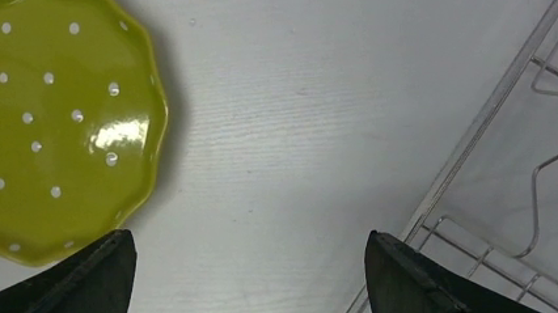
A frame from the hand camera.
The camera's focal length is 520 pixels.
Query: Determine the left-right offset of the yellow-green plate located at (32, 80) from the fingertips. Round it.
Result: Maybe 15 cm left.
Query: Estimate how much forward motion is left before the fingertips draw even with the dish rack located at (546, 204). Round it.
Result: 10 cm more.
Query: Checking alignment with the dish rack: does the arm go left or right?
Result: Right, that's it.
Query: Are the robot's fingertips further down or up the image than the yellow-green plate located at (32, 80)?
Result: In the image, the robot's fingertips appear further down.
